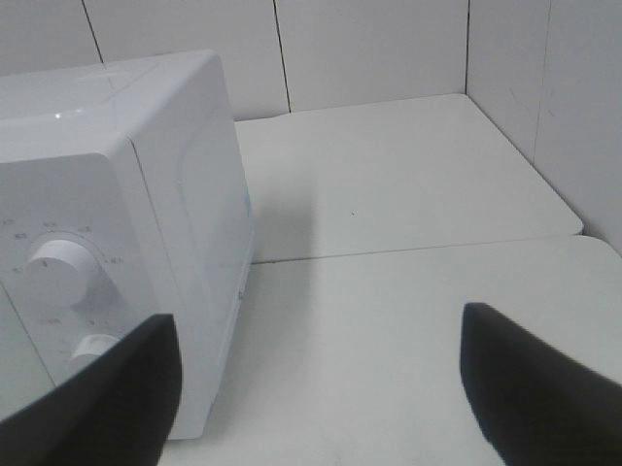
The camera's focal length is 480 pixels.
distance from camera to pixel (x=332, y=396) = 41 centimetres.
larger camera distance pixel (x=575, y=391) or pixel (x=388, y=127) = Pixel (x=388, y=127).
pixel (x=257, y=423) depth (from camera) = 40 centimetres.
